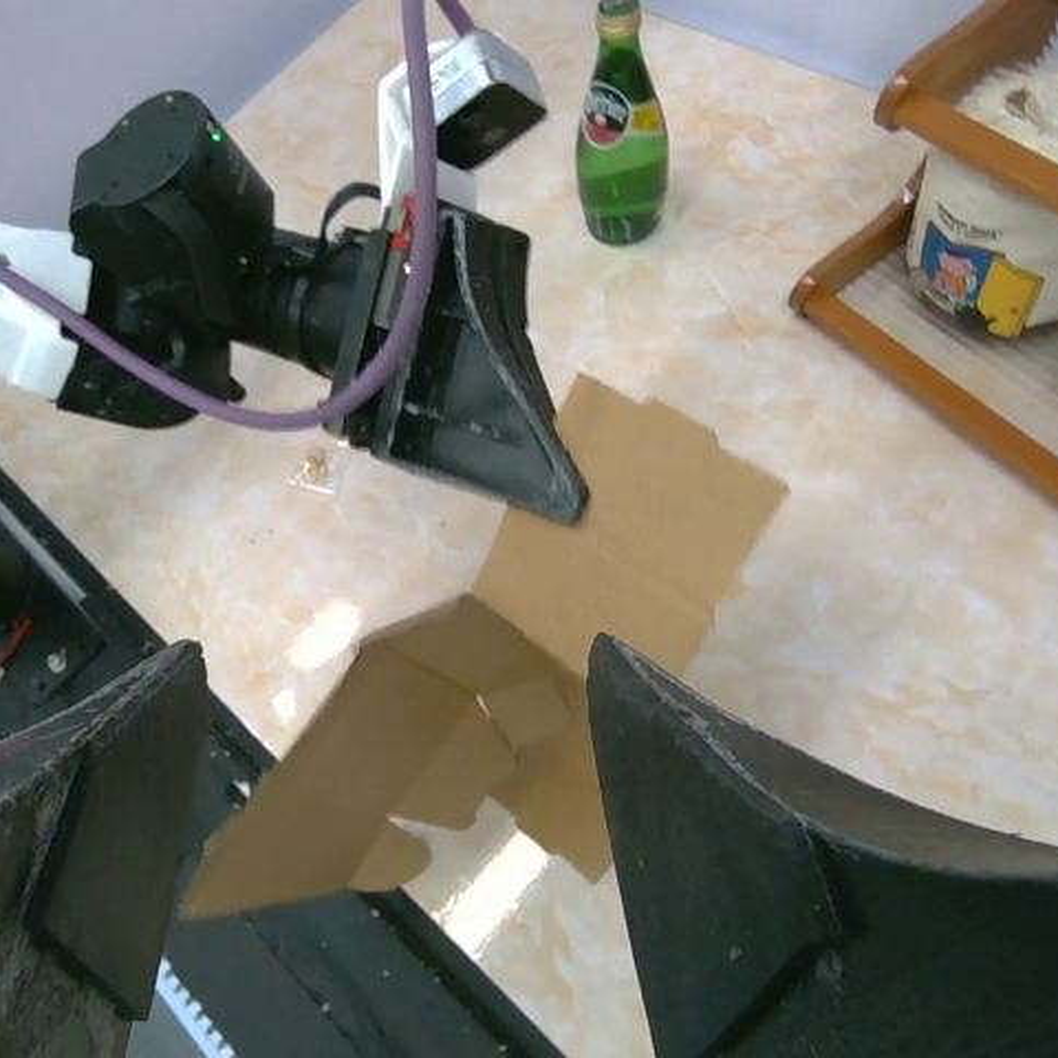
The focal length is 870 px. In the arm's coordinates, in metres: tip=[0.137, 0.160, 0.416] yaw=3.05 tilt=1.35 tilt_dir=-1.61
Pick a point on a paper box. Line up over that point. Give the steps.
Paper box: pixel (457, 706)
Spot straight below the gripper: (561, 880)
Gap right in the image ≈ -0.038 m
Gap up in the image ≈ 0.071 m
Image right, in the arm's axes = (cos(yaw), sin(yaw)) = (cos(3.05), sin(3.05)) = (-0.996, 0.091)
Image up, in the arm's axes = (-sin(yaw), cos(yaw)) = (-0.091, -0.996)
Move = gap right * image right + gap up * image up = -0.038 * (-0.996, 0.091) + 0.071 * (-0.091, -0.996) = (0.031, -0.074) m
Goal = tip + move = (0.137, 0.160) + (0.031, -0.074) = (0.168, 0.086) m
Distance to move = sqrt(0.031^2 + (-0.074)^2) = 0.080 m
Lined up before the move (within 0.02 m)? 0.080 >= 0.02, so no
